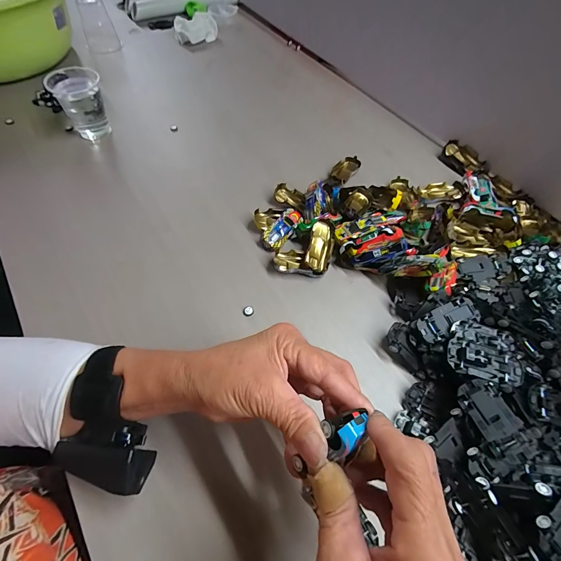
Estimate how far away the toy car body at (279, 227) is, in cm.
38.8
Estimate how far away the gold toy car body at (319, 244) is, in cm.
37.2
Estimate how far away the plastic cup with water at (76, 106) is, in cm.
45.6
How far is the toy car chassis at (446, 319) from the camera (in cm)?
30.9
